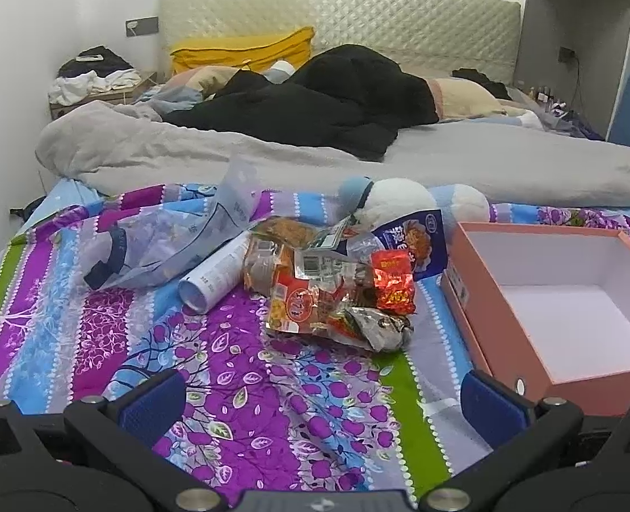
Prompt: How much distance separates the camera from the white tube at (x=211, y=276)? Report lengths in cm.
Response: 59 cm.

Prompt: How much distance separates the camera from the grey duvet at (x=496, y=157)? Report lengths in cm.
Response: 97 cm.

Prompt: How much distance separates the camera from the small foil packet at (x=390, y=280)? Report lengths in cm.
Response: 59 cm.

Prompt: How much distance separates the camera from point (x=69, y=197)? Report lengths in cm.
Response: 88 cm.

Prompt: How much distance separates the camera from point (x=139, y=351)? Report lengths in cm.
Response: 47 cm.

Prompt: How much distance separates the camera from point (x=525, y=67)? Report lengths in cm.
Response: 202 cm.

